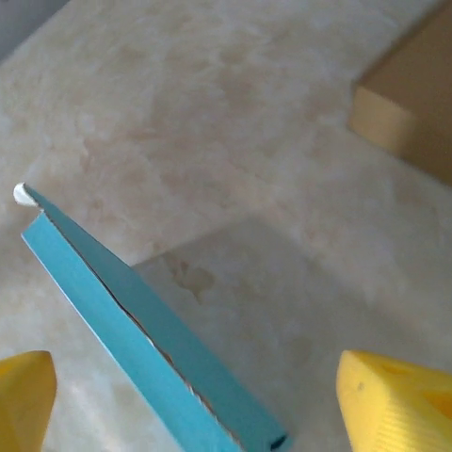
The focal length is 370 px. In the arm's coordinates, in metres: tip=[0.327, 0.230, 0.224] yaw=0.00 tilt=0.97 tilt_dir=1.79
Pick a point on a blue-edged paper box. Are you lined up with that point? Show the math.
Blue-edged paper box: at (208, 411)
Going straight down, the gripper lands at: (285, 404)
Gap right in the image ≈ -0.020 m
Gap up in the image ≈ -0.007 m
Image right, in the arm's axes = (cos(yaw), sin(yaw)) = (cos(0.00), sin(0.00)) = (1.000, 0.000)
Image up, in the arm's axes = (-sin(yaw), cos(yaw)) = (0.000, 1.000)
Move = gap right × image right + gap up × image up = -0.020 × (1.000, 0.000) + (-0.007) × (0.000, 1.000) = (-0.020, -0.007) m
Target = tip + move = (0.327, 0.230) + (-0.020, -0.007) = (0.307, 0.223) m
Length of the move = √((-0.020)² + (-0.007)²) = 0.021 m
Lined up (within 0.02 m)? 0.021 ≥ 0.02, so no
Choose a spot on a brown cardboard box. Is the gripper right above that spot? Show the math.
Brown cardboard box: at (426, 101)
Going straight down, the gripper lands at: (285, 404)
Gap right in the image ≈ 0.137 m
Gap up in the image ≈ 0.205 m
Image right, in the arm's axes = (cos(yaw), sin(yaw)) = (cos(0.00), sin(0.00)) = (1.000, 0.000)
Image up, in the arm's axes = (-sin(yaw), cos(yaw)) = (0.000, 1.000)
Move = gap right × image right + gap up × image up = 0.137 × (1.000, 0.000) + 0.205 × (0.000, 1.000) = (0.137, 0.205) m
Target = tip + move = (0.327, 0.230) + (0.137, 0.205) = (0.464, 0.435) m
Length of the move = √(0.137² + 0.205²) = 0.247 m
Lined up (within 0.02 m)? 0.247 ≥ 0.02, so no
